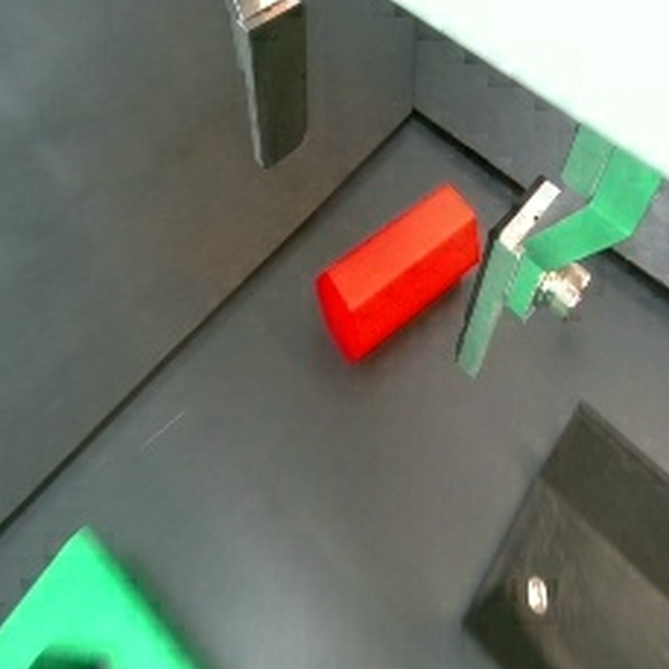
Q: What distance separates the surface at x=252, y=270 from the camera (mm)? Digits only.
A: 323
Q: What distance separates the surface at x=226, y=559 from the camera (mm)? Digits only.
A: 252
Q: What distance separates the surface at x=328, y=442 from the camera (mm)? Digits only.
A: 279
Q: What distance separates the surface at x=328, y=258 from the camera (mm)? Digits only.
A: 338
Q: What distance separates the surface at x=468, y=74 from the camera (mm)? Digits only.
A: 368
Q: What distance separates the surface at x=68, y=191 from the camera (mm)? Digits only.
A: 260
